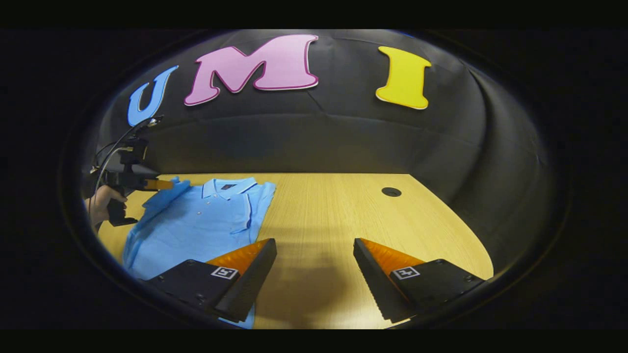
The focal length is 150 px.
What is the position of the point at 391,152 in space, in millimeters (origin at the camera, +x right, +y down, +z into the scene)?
(255, -136, 430)

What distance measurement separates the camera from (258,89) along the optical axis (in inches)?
10.51

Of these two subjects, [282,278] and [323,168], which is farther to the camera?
[323,168]

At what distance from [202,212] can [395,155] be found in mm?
607

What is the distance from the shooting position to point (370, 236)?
0.232 metres

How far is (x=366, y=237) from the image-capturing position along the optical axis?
0.232 m

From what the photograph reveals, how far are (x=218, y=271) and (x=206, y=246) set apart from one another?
196 mm

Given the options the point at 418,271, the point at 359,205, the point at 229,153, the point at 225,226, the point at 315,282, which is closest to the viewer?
the point at 418,271

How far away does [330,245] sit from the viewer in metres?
0.219

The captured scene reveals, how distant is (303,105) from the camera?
12.60 inches

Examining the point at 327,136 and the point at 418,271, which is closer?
the point at 418,271

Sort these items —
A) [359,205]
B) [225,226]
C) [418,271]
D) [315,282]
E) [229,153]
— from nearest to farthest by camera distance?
[418,271], [315,282], [225,226], [359,205], [229,153]

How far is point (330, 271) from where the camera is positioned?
0.175m

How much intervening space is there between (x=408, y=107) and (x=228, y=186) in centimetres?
60.7

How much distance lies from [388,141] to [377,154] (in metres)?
0.061

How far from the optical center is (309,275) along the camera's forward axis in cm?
16.8

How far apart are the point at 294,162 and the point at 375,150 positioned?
26.2 centimetres

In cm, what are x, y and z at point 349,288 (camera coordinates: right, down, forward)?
(4.5, 14.8, 14.3)

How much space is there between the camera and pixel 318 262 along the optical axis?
7.50 inches

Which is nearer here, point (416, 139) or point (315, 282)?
point (315, 282)

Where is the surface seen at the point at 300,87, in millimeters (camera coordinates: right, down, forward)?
(-33, -281, 277)

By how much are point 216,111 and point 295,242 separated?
0.440 meters

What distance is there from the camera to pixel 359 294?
13.1cm
